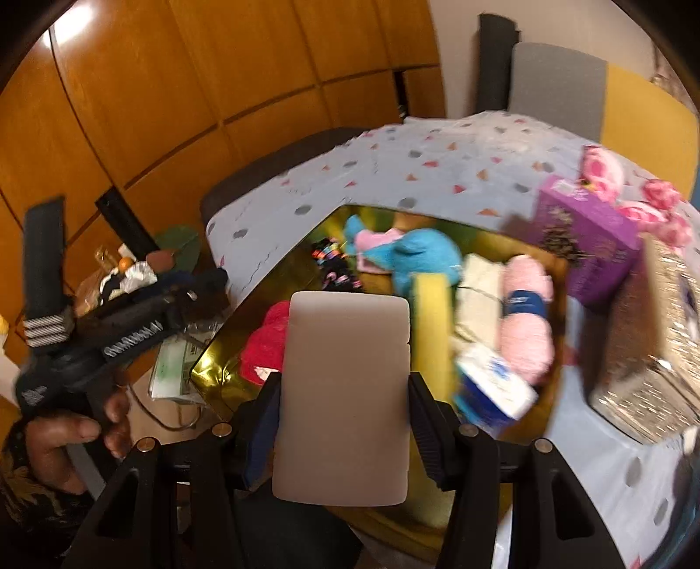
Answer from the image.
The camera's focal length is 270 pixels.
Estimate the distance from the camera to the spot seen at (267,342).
About 23.0 cm from the camera.
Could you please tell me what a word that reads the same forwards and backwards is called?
A palindrome.
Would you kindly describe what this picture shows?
A black gripper holds a pale, rounded rectangular object above a table with a patterned cloth, where various soft and colourful items sit near a purple box, with wood panelling behind and a person's hand at the left.
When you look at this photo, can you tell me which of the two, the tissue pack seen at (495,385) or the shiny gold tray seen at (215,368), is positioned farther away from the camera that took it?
Probably the shiny gold tray.
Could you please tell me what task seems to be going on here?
A gripper seems to be picking up or placing a pale rectangular object over a gold tray of assorted items.
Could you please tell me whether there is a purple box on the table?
Yes, there is.
